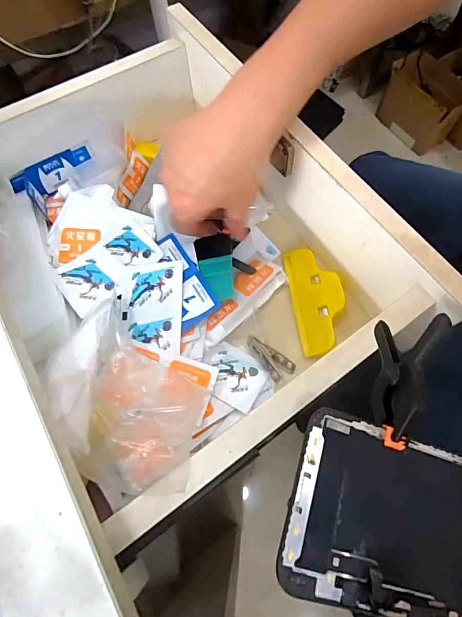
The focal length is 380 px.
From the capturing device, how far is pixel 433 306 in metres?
0.254

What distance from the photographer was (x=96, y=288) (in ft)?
1.153

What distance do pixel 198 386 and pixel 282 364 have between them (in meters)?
0.078

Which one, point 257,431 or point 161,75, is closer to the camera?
point 257,431

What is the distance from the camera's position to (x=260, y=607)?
81.7 cm

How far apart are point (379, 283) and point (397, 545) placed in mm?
177

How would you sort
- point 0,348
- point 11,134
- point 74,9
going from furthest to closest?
point 74,9
point 11,134
point 0,348

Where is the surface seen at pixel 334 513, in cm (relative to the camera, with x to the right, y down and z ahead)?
(4.4, 8.3, 17.3)

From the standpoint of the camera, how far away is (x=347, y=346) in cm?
24.8

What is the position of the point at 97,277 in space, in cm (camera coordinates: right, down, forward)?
(-12.3, -3.3, 35.5)

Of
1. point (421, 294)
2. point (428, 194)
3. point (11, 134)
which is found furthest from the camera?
point (428, 194)

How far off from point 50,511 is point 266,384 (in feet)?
0.608

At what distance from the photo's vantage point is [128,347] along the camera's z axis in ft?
1.105

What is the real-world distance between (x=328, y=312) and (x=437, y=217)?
0.289 m

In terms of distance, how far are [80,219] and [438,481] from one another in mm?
349

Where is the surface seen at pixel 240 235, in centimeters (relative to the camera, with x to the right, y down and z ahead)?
(1.1, -7.9, 38.1)

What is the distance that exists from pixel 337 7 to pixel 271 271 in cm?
21.3

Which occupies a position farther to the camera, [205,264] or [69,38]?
[69,38]

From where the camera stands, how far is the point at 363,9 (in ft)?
0.691

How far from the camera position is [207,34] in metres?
0.315

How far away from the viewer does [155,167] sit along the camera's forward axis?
390mm

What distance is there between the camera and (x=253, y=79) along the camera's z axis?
0.738ft

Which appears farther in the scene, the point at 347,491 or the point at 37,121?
the point at 37,121
